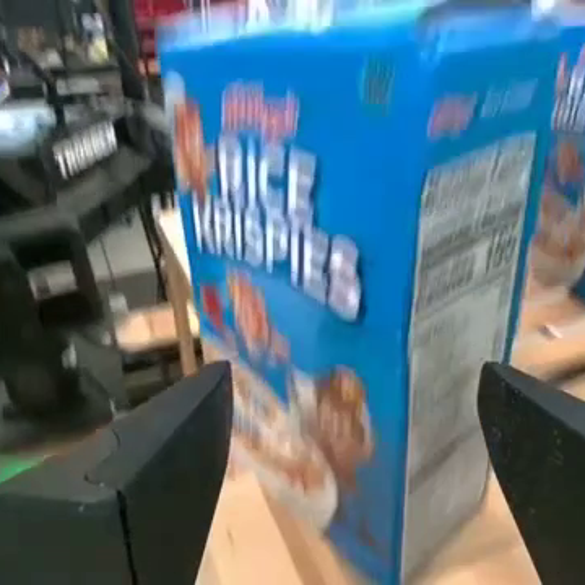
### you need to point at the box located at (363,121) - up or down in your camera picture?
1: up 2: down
1: up

